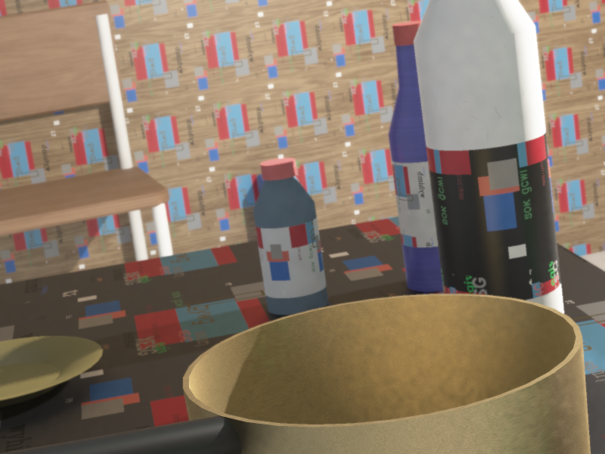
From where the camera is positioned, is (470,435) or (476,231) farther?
(476,231)

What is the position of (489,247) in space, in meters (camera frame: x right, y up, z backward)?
(0.135, -0.015, -1.013)

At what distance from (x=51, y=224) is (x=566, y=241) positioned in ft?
4.856

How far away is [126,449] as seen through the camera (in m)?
0.603

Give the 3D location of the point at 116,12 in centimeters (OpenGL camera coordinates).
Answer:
(-43.7, 50.2, -329.3)

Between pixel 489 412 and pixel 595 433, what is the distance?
268 millimetres

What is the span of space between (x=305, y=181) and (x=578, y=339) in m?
2.819

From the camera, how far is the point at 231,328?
120.2 cm

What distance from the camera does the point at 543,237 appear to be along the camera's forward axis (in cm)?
102.2

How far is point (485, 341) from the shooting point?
0.782m

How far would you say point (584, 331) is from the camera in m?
1.062

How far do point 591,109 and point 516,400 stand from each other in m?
3.149

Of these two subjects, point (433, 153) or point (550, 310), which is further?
point (433, 153)

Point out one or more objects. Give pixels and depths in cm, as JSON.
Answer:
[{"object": "bottle", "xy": [289, 241], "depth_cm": 120.2}]

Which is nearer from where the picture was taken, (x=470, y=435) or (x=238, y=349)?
(x=470, y=435)

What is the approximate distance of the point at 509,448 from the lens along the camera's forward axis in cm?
62.5

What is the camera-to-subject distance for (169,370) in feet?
3.638

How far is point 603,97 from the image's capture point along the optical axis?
368.3 cm
